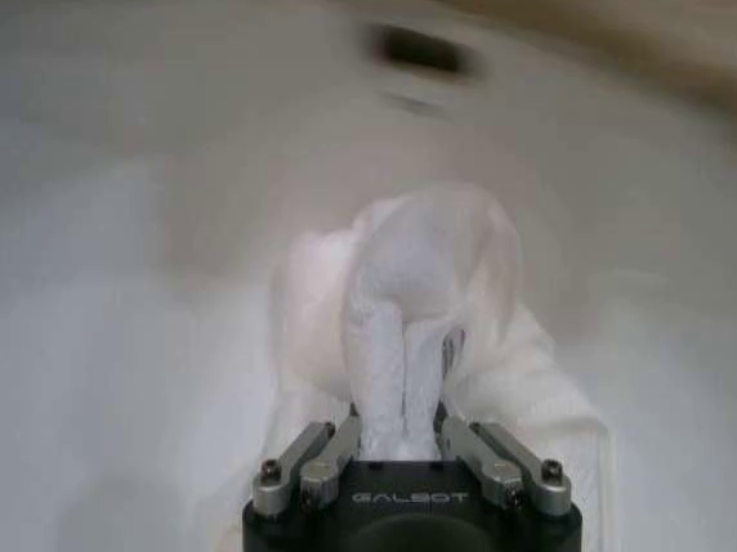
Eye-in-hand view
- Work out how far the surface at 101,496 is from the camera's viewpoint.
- 24.4cm
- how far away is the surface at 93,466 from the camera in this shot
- 24.8cm
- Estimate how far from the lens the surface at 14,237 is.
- 28.3cm
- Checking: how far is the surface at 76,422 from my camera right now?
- 25.4cm
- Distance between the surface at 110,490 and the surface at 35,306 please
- 10.4cm
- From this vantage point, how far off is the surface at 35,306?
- 27.0cm
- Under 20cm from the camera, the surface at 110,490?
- no
